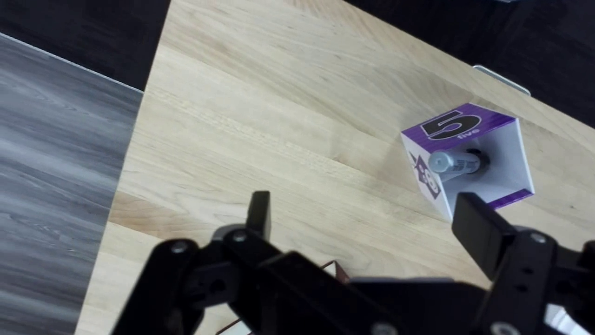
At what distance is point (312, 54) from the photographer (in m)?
0.34

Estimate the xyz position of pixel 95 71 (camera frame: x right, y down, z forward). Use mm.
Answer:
(-676, -322, 1134)

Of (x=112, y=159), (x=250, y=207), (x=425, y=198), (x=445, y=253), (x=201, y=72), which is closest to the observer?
(x=250, y=207)

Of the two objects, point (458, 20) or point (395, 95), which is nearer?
point (395, 95)

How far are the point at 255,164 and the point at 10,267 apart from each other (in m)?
1.56

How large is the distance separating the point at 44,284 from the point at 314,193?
1.56 meters

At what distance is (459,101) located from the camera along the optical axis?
1.204 ft

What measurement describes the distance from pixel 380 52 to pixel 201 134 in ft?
0.67

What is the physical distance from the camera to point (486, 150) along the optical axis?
372 mm

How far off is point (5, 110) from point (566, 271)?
5.026 ft

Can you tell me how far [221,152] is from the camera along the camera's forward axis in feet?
1.22

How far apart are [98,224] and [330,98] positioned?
131.2cm

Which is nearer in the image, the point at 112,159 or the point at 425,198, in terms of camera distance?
the point at 425,198

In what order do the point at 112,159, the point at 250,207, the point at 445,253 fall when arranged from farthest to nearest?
1. the point at 112,159
2. the point at 445,253
3. the point at 250,207

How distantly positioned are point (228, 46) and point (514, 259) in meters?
0.31

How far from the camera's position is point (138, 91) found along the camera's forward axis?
1165 millimetres

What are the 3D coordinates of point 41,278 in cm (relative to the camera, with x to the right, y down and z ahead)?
(-106.7, 45.3, 141.0)

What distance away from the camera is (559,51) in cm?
121.0

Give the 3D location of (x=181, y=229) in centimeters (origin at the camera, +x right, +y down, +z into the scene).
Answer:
(-13.8, 7.2, 40.1)

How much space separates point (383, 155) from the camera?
1.258ft

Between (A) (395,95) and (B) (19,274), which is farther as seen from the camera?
(B) (19,274)

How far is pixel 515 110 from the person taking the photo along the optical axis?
14.74 inches

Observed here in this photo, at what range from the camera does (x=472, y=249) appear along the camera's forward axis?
145 millimetres
